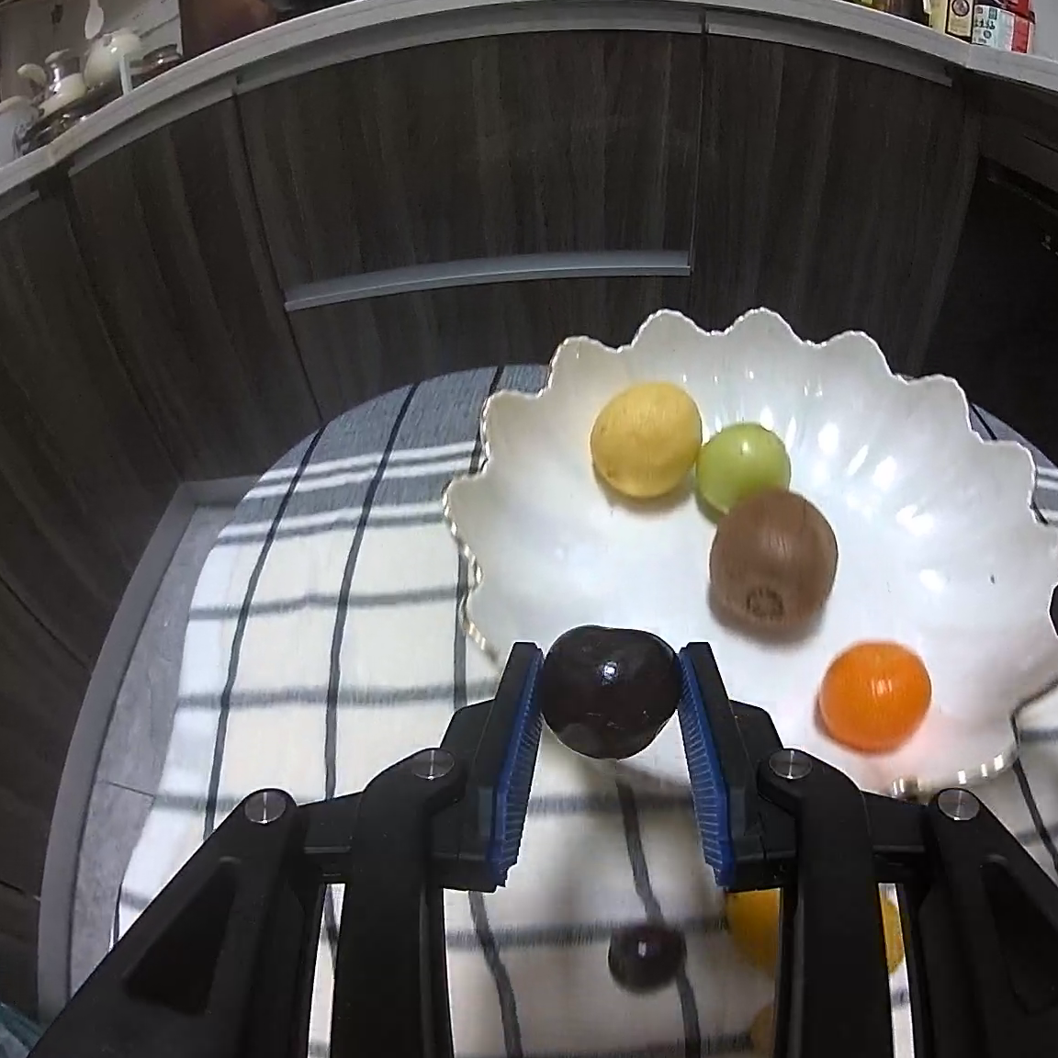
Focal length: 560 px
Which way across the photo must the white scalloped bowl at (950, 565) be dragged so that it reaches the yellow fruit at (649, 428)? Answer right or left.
Left.
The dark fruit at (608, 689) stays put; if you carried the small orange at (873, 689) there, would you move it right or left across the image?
Left.
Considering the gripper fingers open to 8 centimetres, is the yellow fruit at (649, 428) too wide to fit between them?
No.
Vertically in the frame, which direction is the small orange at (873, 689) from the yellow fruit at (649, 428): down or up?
Down.
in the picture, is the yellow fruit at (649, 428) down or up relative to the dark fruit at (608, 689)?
Up.
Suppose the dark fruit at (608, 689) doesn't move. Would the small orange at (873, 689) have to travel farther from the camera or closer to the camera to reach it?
Closer.
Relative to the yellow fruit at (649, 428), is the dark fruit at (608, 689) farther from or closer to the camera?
Closer.
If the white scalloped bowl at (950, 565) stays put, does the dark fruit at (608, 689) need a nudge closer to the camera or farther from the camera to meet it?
Farther.
